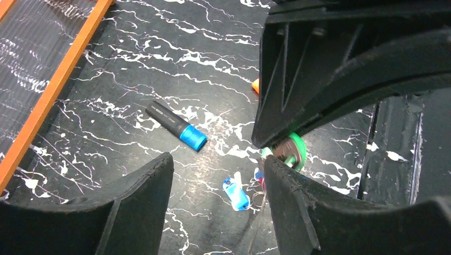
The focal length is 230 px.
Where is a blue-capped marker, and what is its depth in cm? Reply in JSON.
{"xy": [181, 128], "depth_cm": 33.9}
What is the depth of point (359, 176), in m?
0.331
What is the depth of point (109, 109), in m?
0.367
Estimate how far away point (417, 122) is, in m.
0.356
